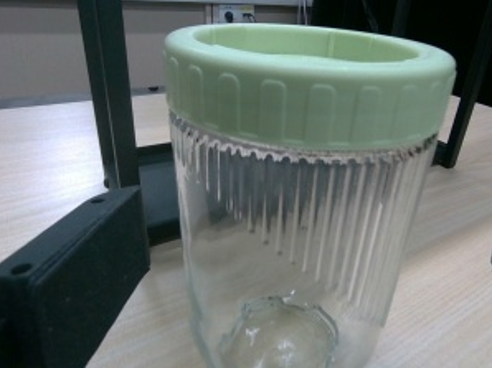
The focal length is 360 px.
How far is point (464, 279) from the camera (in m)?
0.215
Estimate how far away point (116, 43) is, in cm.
15.8
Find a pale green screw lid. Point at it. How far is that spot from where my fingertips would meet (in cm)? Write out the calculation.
Where the fingertips would meet: at (321, 193), depth ~ 11.4 cm
Pale green screw lid: at (284, 84), depth ~ 7.0 cm
Forward = object depth - fingertip depth = 7.0 - 11.4 = -4.4 cm
Right of the fingertips ~ -1.1 cm
Down from the fingertips ~ -2.4 cm
Distance = sqrt(forward**2 + right**2 + down**2) = sqrt((-4.4)**2 + (-1.1)**2 + (-2.4)**2) = 5.1 cm
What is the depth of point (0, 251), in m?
0.210
